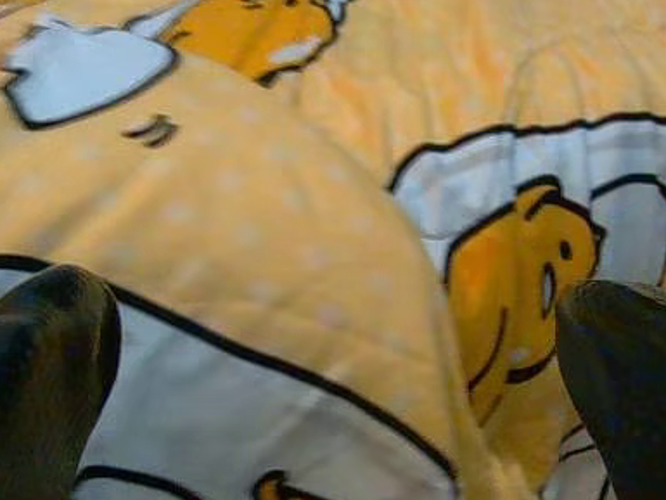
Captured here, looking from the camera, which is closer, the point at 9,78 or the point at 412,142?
the point at 9,78

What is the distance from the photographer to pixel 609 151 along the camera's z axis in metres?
0.430

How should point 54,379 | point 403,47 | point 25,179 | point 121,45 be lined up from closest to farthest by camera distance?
1. point 54,379
2. point 25,179
3. point 121,45
4. point 403,47

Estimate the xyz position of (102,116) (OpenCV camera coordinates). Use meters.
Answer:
(-0.105, -0.060, 0.312)

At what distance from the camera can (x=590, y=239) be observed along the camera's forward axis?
0.419 metres

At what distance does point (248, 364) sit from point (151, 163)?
96 millimetres

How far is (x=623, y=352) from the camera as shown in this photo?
0.289ft

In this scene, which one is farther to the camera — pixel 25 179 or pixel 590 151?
pixel 590 151

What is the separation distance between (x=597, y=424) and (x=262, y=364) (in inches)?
8.48

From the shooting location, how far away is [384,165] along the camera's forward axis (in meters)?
0.373

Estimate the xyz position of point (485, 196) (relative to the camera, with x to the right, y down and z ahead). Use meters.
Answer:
(0.080, -0.029, 0.384)

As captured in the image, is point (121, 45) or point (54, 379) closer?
point (54, 379)

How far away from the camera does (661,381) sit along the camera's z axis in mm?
80

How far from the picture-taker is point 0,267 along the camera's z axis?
26.6cm

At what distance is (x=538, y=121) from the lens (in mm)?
420

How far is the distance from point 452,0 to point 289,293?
0.305 m

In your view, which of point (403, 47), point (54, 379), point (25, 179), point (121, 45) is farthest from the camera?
point (403, 47)

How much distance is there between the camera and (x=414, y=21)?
1.582ft

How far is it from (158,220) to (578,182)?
250mm

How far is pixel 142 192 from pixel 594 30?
35.4 cm

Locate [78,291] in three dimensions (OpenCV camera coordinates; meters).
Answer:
(-0.035, 0.006, 0.094)

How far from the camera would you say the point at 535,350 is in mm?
413

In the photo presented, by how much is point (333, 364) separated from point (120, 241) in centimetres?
10.4
